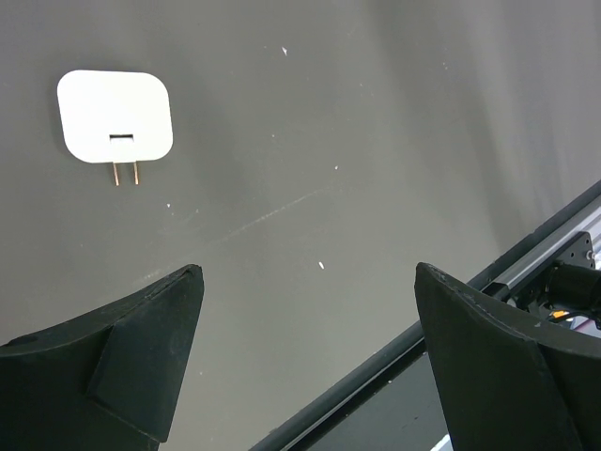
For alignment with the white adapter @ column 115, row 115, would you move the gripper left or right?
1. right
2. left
2
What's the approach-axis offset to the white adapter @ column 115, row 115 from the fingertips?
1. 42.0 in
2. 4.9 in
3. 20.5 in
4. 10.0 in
2
